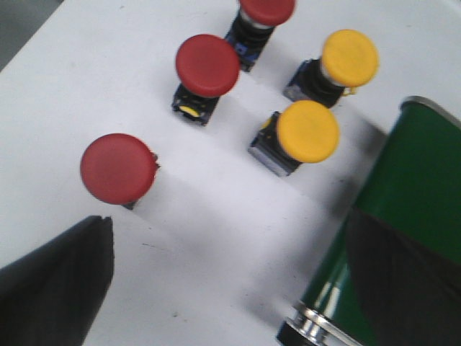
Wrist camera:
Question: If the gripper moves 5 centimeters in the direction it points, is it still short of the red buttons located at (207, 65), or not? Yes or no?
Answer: Yes

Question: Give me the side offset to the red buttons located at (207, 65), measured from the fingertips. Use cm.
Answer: left by 1.2

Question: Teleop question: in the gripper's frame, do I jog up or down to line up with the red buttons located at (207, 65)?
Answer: up

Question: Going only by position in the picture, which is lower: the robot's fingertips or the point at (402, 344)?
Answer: The point at (402, 344)

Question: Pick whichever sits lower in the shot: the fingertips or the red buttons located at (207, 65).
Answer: The fingertips

